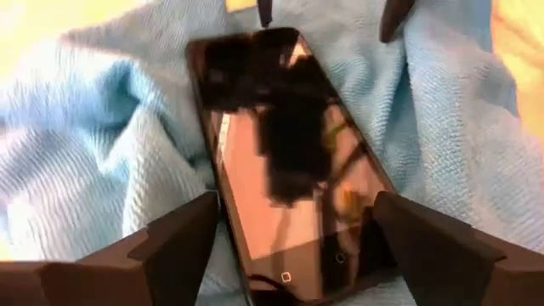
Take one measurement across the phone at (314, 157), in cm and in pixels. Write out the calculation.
Real span ~ 7.1 cm
Edge pixels: (217, 183), (367, 143)
Span in pixels = sqrt((367 - 217)**2 + (183 - 143)**2) = 155 px
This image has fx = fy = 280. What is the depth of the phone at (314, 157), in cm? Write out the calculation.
Distance = focal length * real span / span in pixels = 280 * 7.1 / 155 = 12.8 cm
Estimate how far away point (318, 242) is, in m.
0.107
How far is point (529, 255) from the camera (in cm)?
6.1
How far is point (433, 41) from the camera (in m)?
0.140
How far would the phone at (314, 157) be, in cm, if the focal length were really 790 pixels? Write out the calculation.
Distance = focal length * real span / span in pixels = 790 * 7.1 / 155 = 36.2 cm
